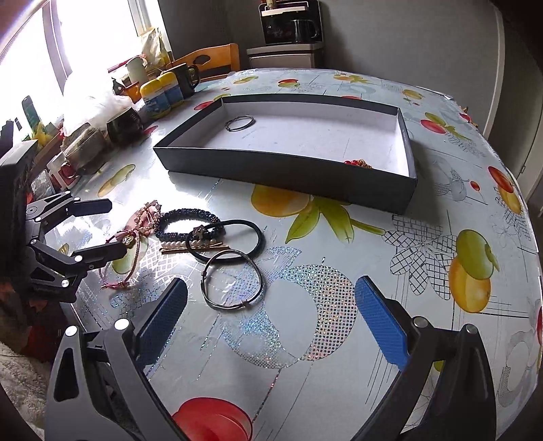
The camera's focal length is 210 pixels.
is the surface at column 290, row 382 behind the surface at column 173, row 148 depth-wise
no
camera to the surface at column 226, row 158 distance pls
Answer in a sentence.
Relative to the camera, the surface at column 226, row 158 sits at a depth of 19.6 cm.
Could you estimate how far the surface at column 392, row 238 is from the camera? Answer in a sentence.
The estimated depth of the surface at column 392, row 238 from the camera is 14.6 cm.
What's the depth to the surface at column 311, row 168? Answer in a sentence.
The surface at column 311, row 168 lies at roughly 16.3 cm from the camera.
